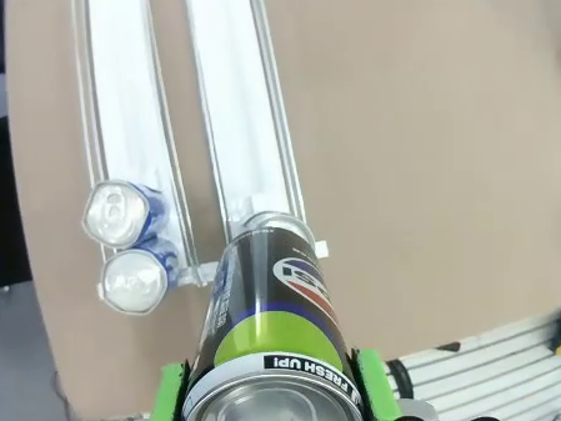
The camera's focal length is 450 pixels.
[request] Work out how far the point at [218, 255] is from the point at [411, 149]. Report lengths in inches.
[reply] 9.8 in
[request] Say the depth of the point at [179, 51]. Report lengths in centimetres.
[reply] 47.0 cm
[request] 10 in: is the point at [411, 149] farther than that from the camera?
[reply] yep
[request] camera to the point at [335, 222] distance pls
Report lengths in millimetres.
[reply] 489 mm
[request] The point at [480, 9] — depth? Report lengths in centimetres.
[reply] 51.8 cm
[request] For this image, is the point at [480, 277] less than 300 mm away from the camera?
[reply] nope
